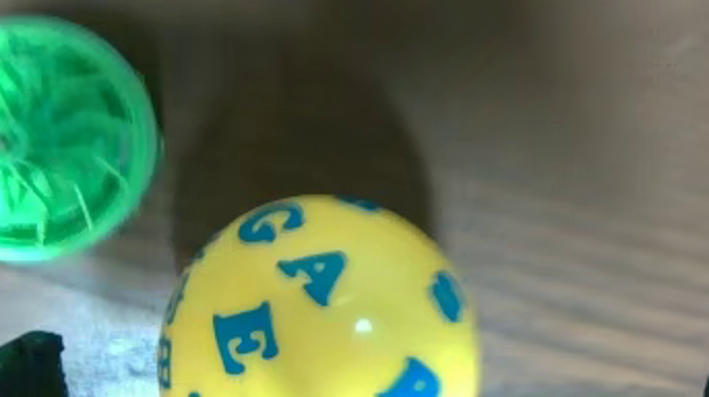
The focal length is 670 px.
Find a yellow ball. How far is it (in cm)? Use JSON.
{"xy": [319, 369], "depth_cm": 11.2}
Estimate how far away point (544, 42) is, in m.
0.186
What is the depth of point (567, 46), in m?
0.187
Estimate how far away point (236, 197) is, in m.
0.172
